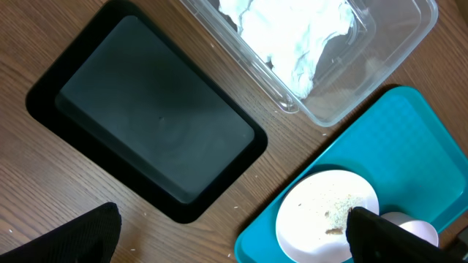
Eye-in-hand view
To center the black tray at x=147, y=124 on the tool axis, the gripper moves 129 millimeters left and 70 millimeters down.
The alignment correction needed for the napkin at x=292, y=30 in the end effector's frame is 80 millimeters right and 55 millimeters up.
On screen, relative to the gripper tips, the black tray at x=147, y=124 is higher.
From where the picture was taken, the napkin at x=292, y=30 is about 333 millimeters away.
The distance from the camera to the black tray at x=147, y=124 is 346 millimeters.
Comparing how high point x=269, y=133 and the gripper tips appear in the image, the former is higher.
